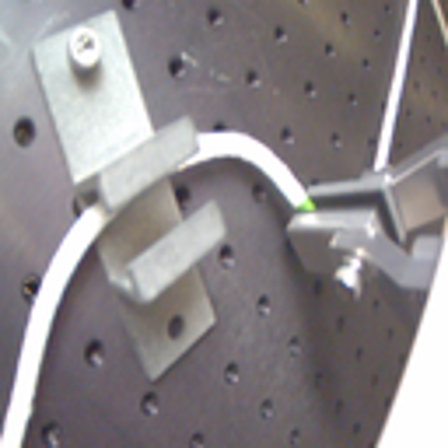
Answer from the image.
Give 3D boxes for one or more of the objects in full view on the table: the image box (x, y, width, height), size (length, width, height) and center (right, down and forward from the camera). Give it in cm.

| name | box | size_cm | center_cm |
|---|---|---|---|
| metal bracket | [35, 14, 189, 364] | [8.5, 2.8, 2.8] | [-2.3, -0.6, 10.1] |

